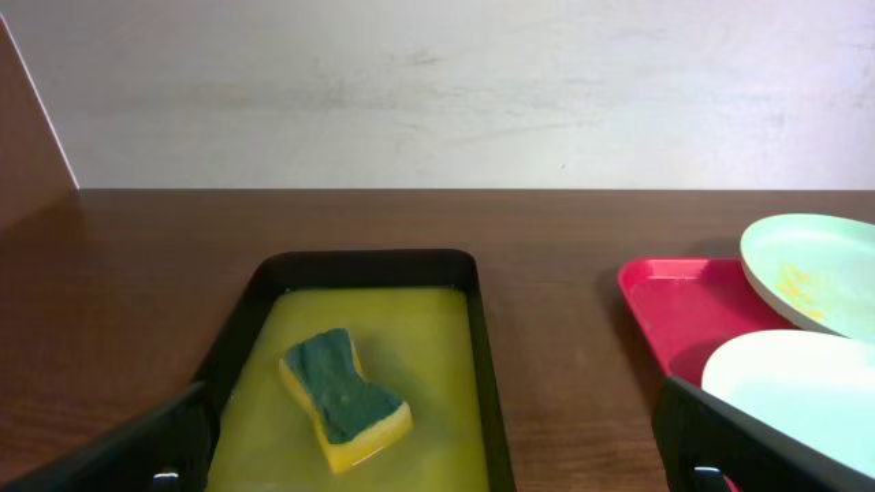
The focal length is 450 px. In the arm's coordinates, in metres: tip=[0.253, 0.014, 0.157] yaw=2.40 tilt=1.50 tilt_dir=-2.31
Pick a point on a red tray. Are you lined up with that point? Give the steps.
Red tray: pixel (697, 305)
Spot straight below the gripper: below the picture
Gap right in the picture ≈ 0.230 m
Gap up in the picture ≈ 0.250 m
Picture right, in the arm's axes = (cos(yaw), sin(yaw)) = (cos(2.40), sin(2.40)) = (-0.737, 0.675)
Picture up, in the arm's axes = (-sin(yaw), cos(yaw)) = (-0.675, -0.737)
Move = gap right × picture right + gap up × picture up = 0.230 × (-0.737, 0.675) + 0.250 × (-0.675, -0.737) = (-0.338, -0.029) m
Goal = tip + move = (0.253, 0.014) + (-0.338, -0.029) = (-0.085, -0.015) m
Length of the move = √((-0.338)² + (-0.029)²) = 0.339 m
Lined up (within 0.02 m)? 0.339 ≥ 0.02, so no
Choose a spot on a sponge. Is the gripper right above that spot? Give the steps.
Sponge: pixel (360, 416)
Spot straight below the gripper: below the picture
Gap right in the picture ≈ -0.047 m
Gap up in the picture ≈ 0.112 m
Picture right, in the arm's axes = (cos(yaw), sin(yaw)) = (cos(2.40), sin(2.40)) = (-0.737, 0.675)
Picture up, in the arm's axes = (-sin(yaw), cos(yaw)) = (-0.675, -0.737)
Move = gap right × picture right + gap up × picture up = -0.047 × (-0.737, 0.675) + 0.112 × (-0.675, -0.737) = (-0.041, -0.114) m
Goal = tip + move = (0.253, 0.014) + (-0.041, -0.114) = (0.212, -0.100) m
Length of the move = √((-0.041)² + (-0.114)²) = 0.121 m
Lined up (within 0.02 m)? 0.121 ≥ 0.02, so no
